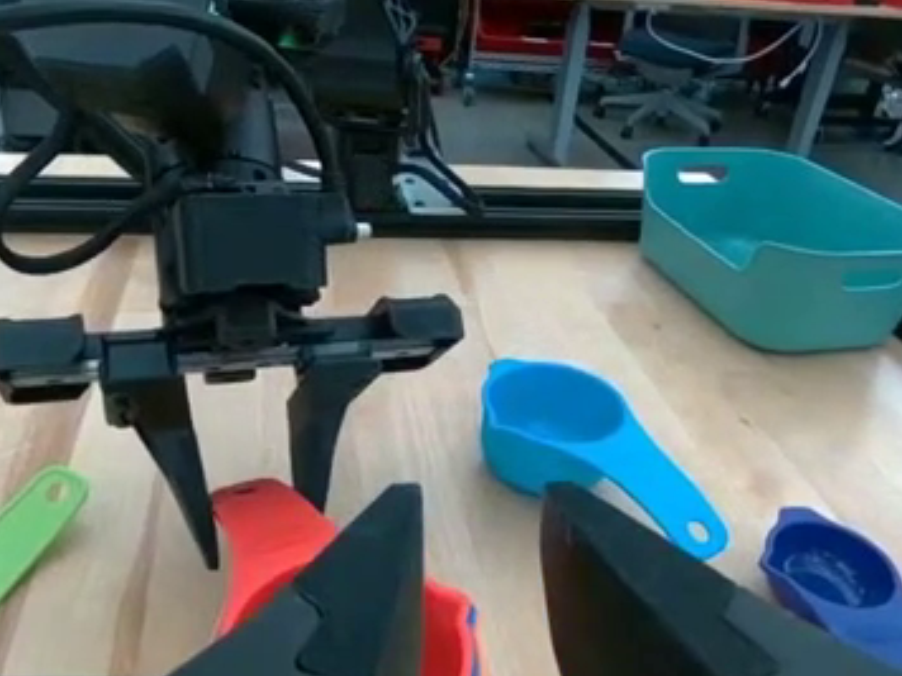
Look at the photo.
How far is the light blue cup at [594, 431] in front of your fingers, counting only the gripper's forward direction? The light blue cup at [594, 431] is 26.8 cm ahead.
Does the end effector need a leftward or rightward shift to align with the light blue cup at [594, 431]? I'm going with right.
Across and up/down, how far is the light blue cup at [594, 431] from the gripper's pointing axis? The sideways and vertical offset from the gripper's axis to the light blue cup at [594, 431] is 8.3 cm right and 11.1 cm down.
